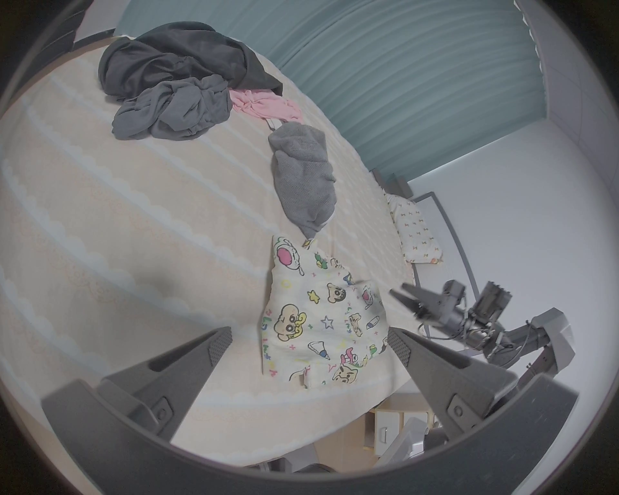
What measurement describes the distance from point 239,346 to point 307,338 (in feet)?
0.268

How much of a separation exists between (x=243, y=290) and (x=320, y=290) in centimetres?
11.1

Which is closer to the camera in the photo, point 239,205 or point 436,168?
point 239,205

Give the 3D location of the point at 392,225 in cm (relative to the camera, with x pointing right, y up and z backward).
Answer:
(62.9, 16.4, -116.3)

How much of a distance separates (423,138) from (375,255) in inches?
60.01

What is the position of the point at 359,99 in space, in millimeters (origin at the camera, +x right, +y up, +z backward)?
(408, 1194, -1035)

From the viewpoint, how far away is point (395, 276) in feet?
2.411

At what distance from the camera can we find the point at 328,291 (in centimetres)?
25.7

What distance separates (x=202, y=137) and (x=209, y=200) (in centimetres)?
12.5

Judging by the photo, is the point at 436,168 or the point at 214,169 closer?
the point at 214,169

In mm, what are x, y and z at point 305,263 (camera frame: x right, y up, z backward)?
(-5, -22, -241)

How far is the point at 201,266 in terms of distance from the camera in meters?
0.162

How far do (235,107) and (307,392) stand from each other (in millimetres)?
561

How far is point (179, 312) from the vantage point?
12.9 cm

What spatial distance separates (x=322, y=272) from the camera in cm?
26.8

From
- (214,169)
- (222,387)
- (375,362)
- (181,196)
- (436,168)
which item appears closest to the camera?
(222,387)

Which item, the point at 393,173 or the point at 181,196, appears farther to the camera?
the point at 393,173

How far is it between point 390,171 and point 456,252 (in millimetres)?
1108

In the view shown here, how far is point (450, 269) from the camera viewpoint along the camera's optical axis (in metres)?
1.052

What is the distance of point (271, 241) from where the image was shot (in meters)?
0.254

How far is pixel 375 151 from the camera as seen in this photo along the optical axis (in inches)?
57.41

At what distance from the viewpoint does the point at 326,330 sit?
224 millimetres

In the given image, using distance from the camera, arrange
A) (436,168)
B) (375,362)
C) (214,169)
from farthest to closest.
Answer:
(436,168)
(375,362)
(214,169)
